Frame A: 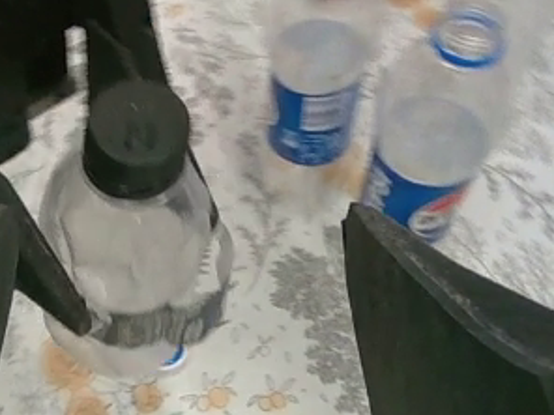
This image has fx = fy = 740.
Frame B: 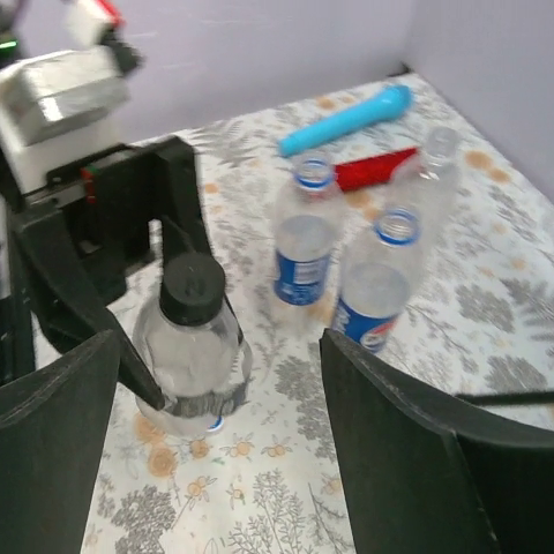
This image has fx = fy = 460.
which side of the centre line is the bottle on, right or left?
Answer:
left
